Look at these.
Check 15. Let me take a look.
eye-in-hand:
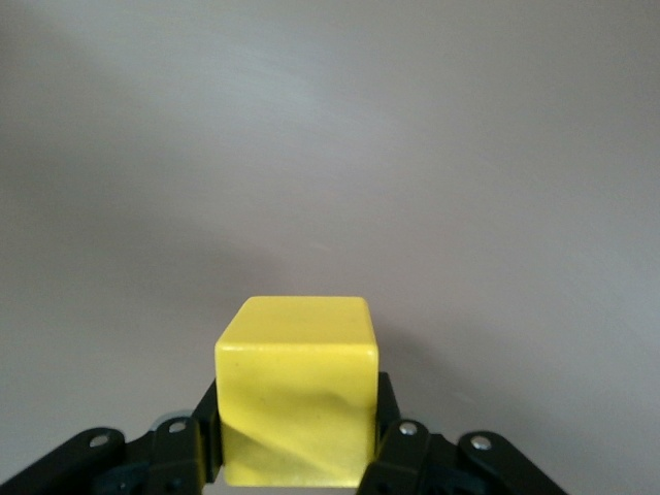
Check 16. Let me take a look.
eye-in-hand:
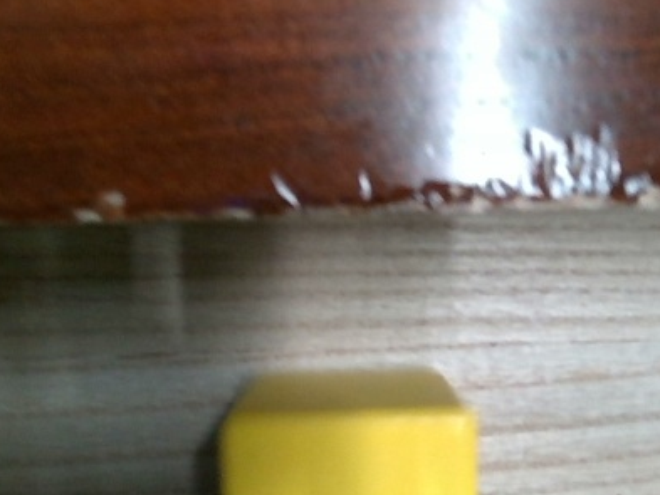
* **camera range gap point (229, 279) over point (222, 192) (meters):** 0.084
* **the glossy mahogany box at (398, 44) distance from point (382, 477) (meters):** 0.078
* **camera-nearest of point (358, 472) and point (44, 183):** point (44, 183)
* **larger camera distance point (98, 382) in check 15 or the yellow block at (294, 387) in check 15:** point (98, 382) in check 15
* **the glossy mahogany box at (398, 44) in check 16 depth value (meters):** 0.085
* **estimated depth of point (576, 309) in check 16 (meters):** 0.171
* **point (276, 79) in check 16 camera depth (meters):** 0.084
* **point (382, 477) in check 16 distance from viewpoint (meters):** 0.119
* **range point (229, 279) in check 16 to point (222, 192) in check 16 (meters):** 0.087
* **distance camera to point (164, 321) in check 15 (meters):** 0.271
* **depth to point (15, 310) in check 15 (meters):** 0.284
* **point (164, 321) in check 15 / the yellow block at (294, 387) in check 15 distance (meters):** 0.181
